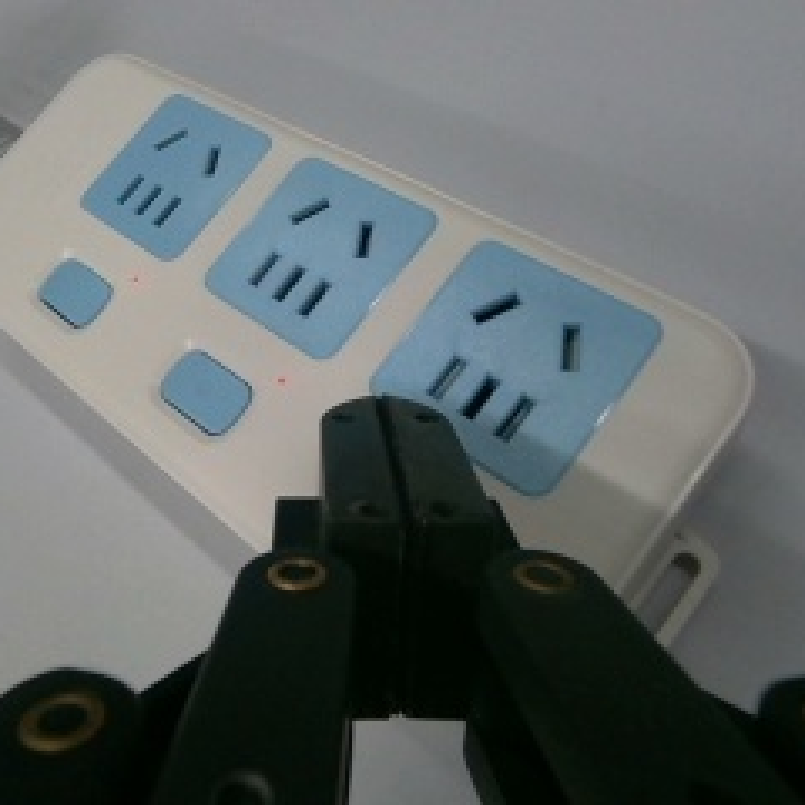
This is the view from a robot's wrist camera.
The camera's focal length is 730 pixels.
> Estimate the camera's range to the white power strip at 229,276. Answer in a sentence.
From the lens, the white power strip at 229,276 is about 13.9 cm away.
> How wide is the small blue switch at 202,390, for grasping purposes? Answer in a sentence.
The span of the small blue switch at 202,390 from edge to edge is 1.0 cm.
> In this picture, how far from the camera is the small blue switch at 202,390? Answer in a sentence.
Seen from the camera, the small blue switch at 202,390 lies at a depth of 13.1 cm.
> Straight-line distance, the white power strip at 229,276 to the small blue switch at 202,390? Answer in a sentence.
The segment joining the white power strip at 229,276 and the small blue switch at 202,390 has a length of 2.4 cm.
